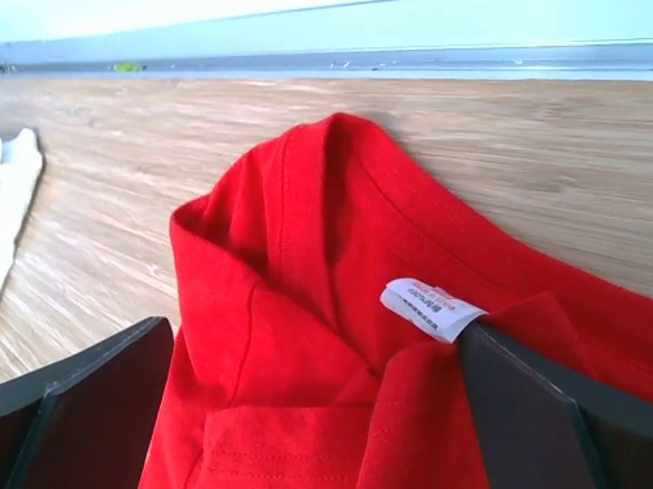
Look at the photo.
- How far into the scene is the spot at pixel x=401, y=157, counting from the camera?
1. 32.9 cm
2. 64.4 cm
3. 16.8 cm
- 3
- the depth at the white neck label at x=429, y=307?
1. 28.9 cm
2. 6.9 cm
3. 3.4 cm
4. 14.2 cm
- 4
- How far is the spot at pixel x=411, y=293 away from the white neck label at x=429, y=307?
- 0.9 cm
- From where the camera stands, is the spot at pixel x=441, y=21 or the spot at pixel x=411, y=293 closer?
1. the spot at pixel x=441, y=21
2. the spot at pixel x=411, y=293
- 2
